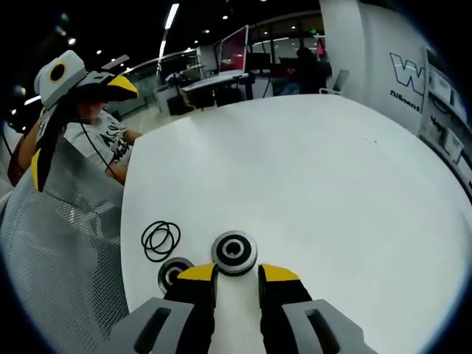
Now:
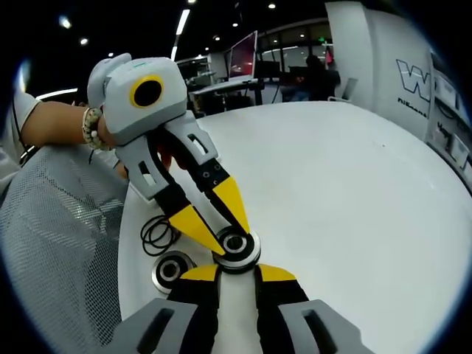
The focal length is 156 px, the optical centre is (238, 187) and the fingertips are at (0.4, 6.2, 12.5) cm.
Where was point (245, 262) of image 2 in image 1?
[243, 266]
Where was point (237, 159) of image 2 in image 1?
[230, 159]
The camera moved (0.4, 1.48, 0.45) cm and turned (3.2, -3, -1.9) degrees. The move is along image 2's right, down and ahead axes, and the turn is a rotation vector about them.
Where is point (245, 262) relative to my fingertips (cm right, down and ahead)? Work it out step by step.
In image 1: (243, 266)
Lens distortion: small
Corrected for the turn = (243, 266) rotated by (-3.2, 3, 1.9) degrees = (249, 278)
Parallax in y = 278 - 262 = 16 px
Pixels from centre = 278 - 187 = 91 px
Depth = (focal length · move down - pixels from centre · move ahead) / parallax = (156 · 1.48 - 91 · 0.45) / 16 = (230.88 - 40.95) / 16 = 189.93 / 16 = 11.9 cm
Right of the camera ≈ 0.6 cm
Down from the camera ≈ 6.3 cm
Offset = (right, down, depth) - fingertips = (0.6, 6.3, 11.9) - (0.4, 6.2, 12.5) = (0.2, 0.1, -0.6) cm
Is that point where the fingertips would close? yes
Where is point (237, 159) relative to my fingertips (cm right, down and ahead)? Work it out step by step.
In image 1: (230, 159)
Lens distortion: small
Corrected for the turn = (230, 159) rotated by (-3.2, 3, 1.9) degrees = (239, 168)
Parallax in y = 168 - 159 = 9 px, too small to triangulate
Depth ≈ 26.0 cm
Right of the camera = (x - centre x) · depth / focal length = (237 - 238) · 26.0 / 156 = -0.2 cm
Down from the camera = (y - centre y) · depth / focal length = (159 - 187) · 26.0 / 156 = -4.7 cm
Offset = (right, down, depth) - fingertips = (-0.2, -4.7, 26.0) - (0.4, 6.2, 12.5) = (-0.6, -10.9, 13.5) cm
Is that point where the fingertips would close? no
